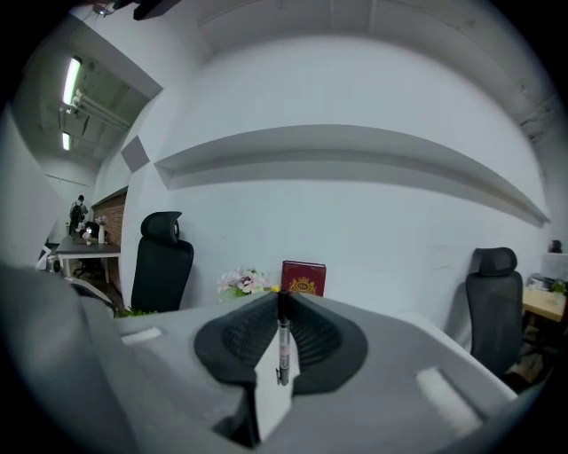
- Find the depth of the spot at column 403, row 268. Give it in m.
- 0.457 meters
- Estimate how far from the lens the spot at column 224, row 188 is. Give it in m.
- 0.646 meters
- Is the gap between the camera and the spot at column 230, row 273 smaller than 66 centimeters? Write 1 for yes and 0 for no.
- 1
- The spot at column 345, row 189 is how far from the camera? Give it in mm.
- 528 millimeters
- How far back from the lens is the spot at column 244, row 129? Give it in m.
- 0.469 meters
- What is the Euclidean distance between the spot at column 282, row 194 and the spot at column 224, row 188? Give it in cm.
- 31.2 centimeters
